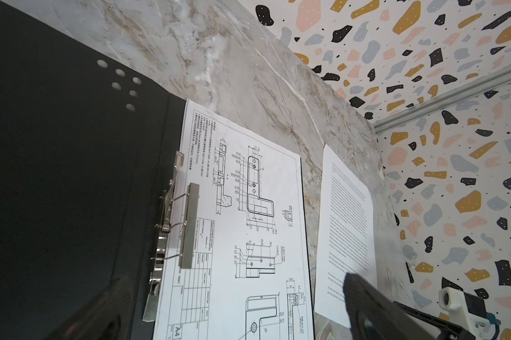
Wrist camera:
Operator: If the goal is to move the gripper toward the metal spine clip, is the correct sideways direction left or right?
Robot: left
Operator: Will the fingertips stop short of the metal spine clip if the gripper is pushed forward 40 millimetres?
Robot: Yes.
